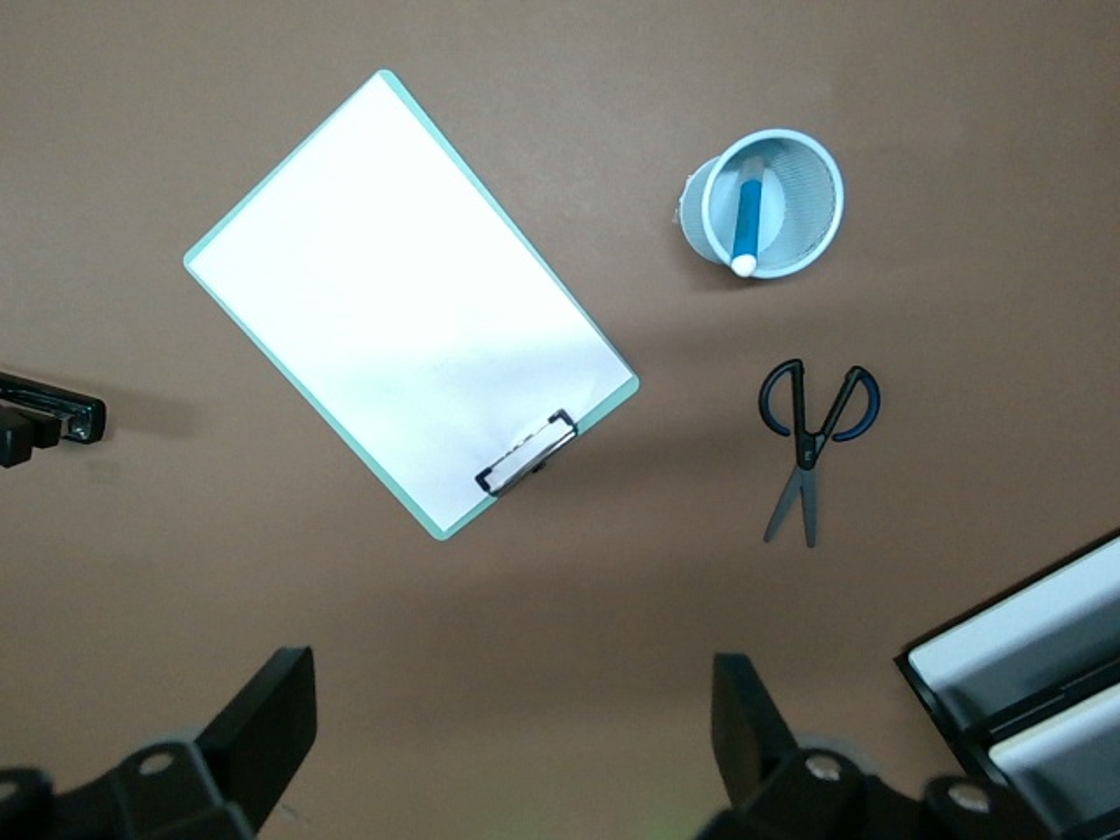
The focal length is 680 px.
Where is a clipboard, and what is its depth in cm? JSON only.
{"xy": [371, 266], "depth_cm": 52.9}
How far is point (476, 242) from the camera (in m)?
0.524
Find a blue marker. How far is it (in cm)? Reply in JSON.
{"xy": [744, 252], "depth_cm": 41.8}
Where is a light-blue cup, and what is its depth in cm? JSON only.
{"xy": [802, 184], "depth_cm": 46.4}
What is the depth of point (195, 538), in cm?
58.9
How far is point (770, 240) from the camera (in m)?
0.515
